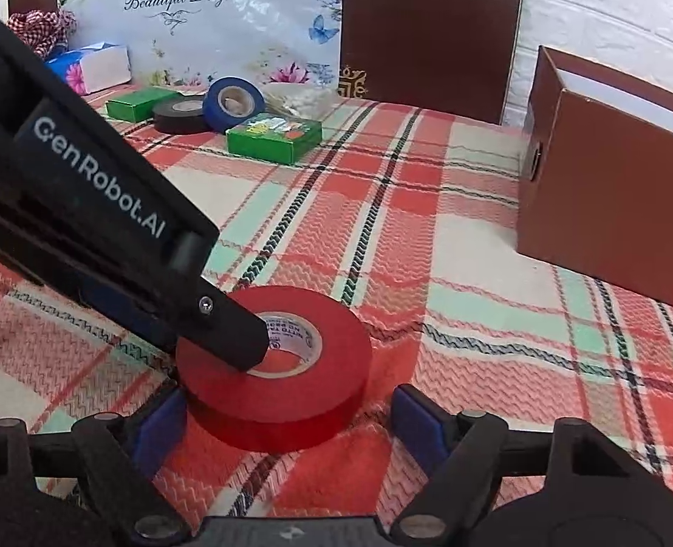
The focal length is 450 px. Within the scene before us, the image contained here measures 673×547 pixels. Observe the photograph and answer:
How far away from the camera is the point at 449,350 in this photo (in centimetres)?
19.1

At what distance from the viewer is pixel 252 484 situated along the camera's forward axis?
0.428 feet

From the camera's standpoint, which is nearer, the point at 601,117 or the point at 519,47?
the point at 601,117

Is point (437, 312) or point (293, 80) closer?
point (437, 312)

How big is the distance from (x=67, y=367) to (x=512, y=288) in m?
0.22

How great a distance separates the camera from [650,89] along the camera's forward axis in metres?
0.31

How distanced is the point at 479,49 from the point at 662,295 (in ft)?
1.18

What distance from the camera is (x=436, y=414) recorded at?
4.46 inches

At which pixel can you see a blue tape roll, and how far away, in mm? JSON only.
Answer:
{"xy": [234, 103], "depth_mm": 412}

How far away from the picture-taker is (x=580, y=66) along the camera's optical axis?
0.33 m

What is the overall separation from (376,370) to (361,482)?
0.05 m

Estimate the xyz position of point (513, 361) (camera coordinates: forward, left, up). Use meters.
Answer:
(0.187, -0.079, -0.038)

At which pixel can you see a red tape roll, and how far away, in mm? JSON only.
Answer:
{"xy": [310, 377], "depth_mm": 138}

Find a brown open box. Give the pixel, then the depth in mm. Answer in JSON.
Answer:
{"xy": [650, 225], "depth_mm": 219}

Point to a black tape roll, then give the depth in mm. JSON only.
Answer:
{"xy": [180, 115], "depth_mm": 390}

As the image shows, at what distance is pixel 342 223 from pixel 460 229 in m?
0.08

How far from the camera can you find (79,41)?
1.889 feet

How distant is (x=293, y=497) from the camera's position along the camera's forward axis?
12.8 centimetres

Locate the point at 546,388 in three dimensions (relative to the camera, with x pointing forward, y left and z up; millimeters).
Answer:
(174, -91, -48)

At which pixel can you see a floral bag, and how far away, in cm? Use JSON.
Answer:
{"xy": [201, 0], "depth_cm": 50.9}

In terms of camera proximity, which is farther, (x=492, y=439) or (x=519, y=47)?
(x=519, y=47)

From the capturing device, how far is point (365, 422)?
147 mm
